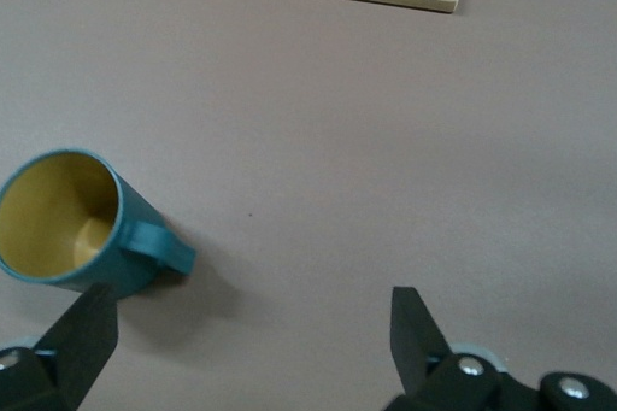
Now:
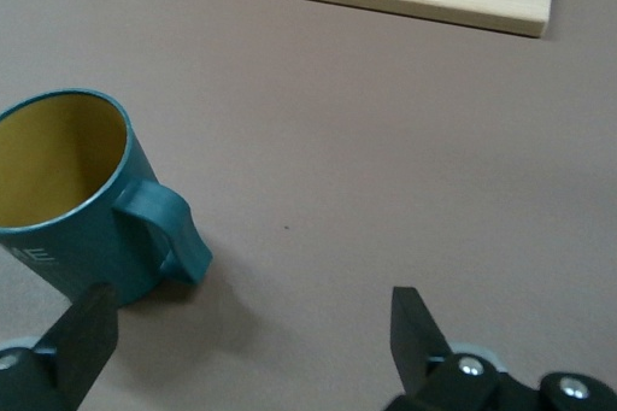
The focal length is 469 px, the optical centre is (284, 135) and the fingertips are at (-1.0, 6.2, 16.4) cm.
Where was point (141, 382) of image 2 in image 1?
[154, 345]
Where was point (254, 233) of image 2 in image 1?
[223, 221]
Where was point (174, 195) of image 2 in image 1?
[163, 230]
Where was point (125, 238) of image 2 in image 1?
[130, 259]
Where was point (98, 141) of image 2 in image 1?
[90, 180]
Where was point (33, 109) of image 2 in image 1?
[35, 167]
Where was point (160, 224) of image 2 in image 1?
[157, 255]
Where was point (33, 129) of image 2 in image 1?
[37, 181]
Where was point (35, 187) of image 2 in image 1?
[48, 222]
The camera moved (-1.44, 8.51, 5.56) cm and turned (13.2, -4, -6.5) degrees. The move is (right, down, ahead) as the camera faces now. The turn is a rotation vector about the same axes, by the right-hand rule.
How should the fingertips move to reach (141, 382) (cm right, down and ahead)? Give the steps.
Same point in image 1: (154, 345)
Lens distortion: small
Without the rotation = (154, 345) rotated by (-13.2, 4, 6.5) degrees = (141, 469)
Shift in y = 469 - 382 = 87 px
Pixels from centre = 469 - 135 = 334 px
Depth = (focal length · move down - pixels from centre · move ahead) / shift = (469 · 8.51 - 334 · 5.56) / 87 = (3991.19 - 1857.04) / 87 = 2134.15 / 87 = 24.5 cm
Right of the camera ≈ -7.6 cm
Down from the camera ≈ 13.1 cm
Offset = (right, down, depth) - fingertips = (-7.6, 13.1, 24.5) - (-1.0, 6.2, 16.4) = (-6.6, 6.9, 8.1) cm
Between the fingers? no
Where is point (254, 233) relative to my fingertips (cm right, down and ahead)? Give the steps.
Same point in image 1: (223, 221)
Lens distortion: small
Without the rotation = (223, 221) rotated by (-13.2, 4, 6.5) degrees = (237, 332)
Shift in y = 332 - 233 = 99 px
Pixels from centre = 332 - 135 = 197 px
Depth = (focal length · move down - pixels from centre · move ahead) / shift = (469 · 8.51 - 197 · 5.56) / 99 = (3991.19 - 1095.32) / 99 = 2895.87 / 99 = 29.3 cm
Right of the camera = (x - centre x) · depth / focal length = (254 - 284) · 29.3 / 469 = -1.9 cm
Down from the camera = (y - centre y) · depth / focal length = (233 - 135) · 29.3 / 469 = 6.1 cm
Offset = (right, down, depth) - fingertips = (-1.9, 6.1, 29.3) - (-1.0, 6.2, 16.4) = (-0.9, -0.1, 12.9) cm
Between the fingers? no
